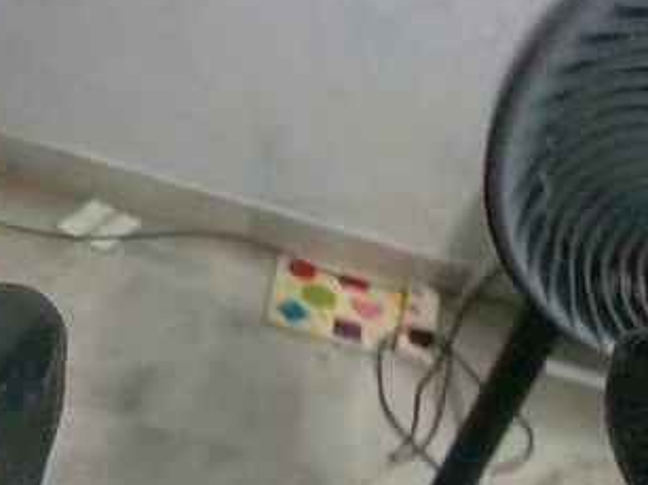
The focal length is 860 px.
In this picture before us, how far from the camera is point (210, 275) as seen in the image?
1.293m

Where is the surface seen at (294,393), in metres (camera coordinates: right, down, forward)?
(-0.041, 0.206, 1.153)

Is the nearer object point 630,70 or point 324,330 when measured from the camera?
point 630,70

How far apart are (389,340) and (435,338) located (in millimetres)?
78

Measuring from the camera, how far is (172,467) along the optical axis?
3.260 feet

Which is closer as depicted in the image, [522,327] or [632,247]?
[632,247]

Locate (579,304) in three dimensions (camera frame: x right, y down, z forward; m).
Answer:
(0.152, 0.038, 0.518)

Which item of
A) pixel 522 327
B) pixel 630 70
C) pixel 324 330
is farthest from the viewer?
pixel 324 330

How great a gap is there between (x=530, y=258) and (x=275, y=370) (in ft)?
2.336

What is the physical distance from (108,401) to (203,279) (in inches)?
11.49

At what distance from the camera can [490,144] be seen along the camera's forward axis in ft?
1.622

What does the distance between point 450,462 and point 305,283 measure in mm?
630

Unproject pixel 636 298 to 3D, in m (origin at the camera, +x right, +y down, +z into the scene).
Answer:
(0.183, 0.034, 0.512)

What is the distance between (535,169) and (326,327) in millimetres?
810

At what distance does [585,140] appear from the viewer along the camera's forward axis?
491 mm

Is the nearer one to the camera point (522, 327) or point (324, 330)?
point (522, 327)

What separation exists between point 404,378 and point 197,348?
30.5cm

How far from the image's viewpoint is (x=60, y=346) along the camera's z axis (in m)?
0.096

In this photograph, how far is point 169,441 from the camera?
1021mm

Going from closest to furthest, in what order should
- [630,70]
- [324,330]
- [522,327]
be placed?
[630,70] → [522,327] → [324,330]

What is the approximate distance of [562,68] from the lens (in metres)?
0.470

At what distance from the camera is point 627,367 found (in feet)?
0.329

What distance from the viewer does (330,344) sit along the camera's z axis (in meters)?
1.255
